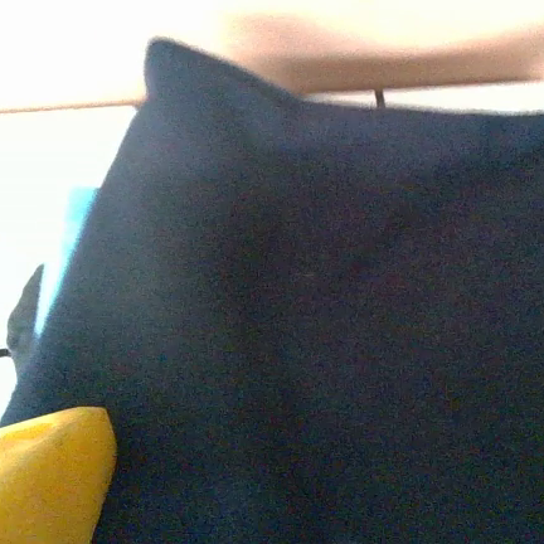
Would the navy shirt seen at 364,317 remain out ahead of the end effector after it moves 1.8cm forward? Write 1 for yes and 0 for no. 1
